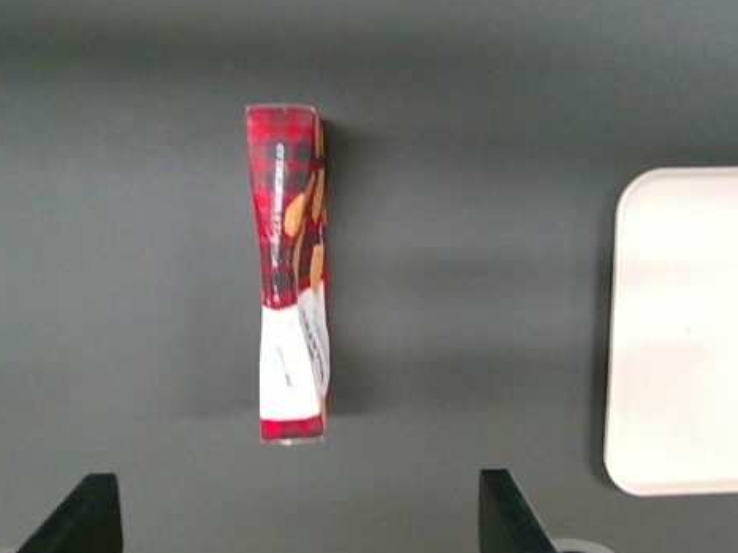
Q1. Operator check: the cookie box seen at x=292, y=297 left or right of TCP?
A1. left

Q2. how far forward must the claw go to be level with the cookie box
A2. 21.6 cm

Q3. Teleop check: in the wrist view, should I jog up or down to line up with the cookie box, and how far?
A3. 0.7 cm up

